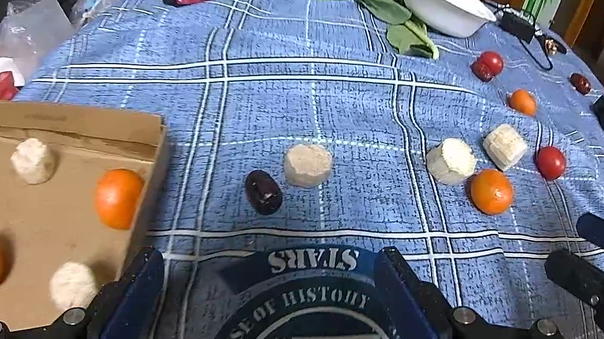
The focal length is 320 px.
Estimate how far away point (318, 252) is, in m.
0.17
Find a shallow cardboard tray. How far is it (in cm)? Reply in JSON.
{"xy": [49, 218], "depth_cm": 16.5}
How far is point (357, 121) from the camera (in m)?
0.24
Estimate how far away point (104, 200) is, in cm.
15.0
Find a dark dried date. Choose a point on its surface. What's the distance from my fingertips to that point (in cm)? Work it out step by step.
Where the fingertips would meet: at (268, 246), depth ≈ 13.1 cm
Dark dried date: at (263, 192), depth ≈ 17.9 cm
Ahead = object depth - fingertip depth = 17.9 - 13.1 = 4.8 cm
Right of the fingertips ≈ -0.3 cm
Down from the fingertips ≈ -1.9 cm
Total distance = sqrt(ahead^2 + right^2 + down^2) = sqrt(4.8^2 + (-0.3)^2 + (-1.9)^2) = 5.2 cm
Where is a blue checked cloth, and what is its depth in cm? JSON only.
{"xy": [260, 69], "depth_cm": 25.6}
